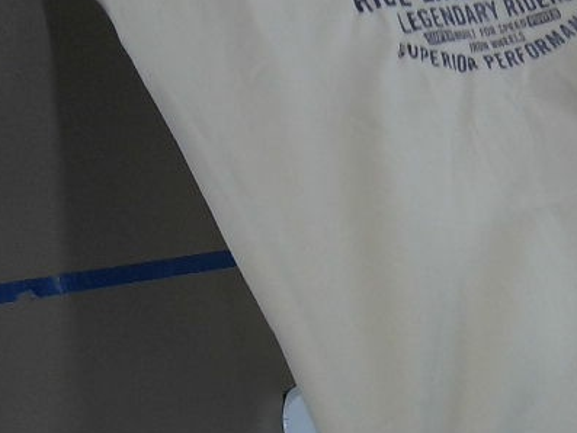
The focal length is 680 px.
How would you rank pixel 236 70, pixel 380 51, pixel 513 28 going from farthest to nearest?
pixel 513 28 → pixel 380 51 → pixel 236 70

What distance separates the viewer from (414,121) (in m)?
0.331

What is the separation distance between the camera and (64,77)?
1.145 feet

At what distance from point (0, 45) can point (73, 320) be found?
5.38 inches

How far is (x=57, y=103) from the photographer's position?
0.349m

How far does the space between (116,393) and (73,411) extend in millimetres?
23

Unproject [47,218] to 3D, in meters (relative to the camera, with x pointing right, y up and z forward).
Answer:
(-0.120, -0.002, 0.352)

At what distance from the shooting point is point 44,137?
34.9 centimetres

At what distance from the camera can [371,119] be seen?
324 millimetres

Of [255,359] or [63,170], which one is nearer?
[63,170]

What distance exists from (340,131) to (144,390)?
0.562ft

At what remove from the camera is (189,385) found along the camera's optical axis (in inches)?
14.45

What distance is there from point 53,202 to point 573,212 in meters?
0.262

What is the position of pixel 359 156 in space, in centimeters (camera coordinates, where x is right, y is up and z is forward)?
(3.3, 2.8, 31.4)

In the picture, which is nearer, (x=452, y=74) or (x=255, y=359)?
(x=452, y=74)

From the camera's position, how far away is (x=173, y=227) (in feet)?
1.197

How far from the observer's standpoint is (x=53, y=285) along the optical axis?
350 mm

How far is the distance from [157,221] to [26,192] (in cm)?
6.4

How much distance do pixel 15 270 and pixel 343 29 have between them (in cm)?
20.3

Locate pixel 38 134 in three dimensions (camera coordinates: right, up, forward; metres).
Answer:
(-0.122, 0.040, 0.348)

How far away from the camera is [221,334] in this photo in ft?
1.215

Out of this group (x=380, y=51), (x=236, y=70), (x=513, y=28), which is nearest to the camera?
(x=236, y=70)

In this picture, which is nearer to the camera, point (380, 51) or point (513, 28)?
point (380, 51)
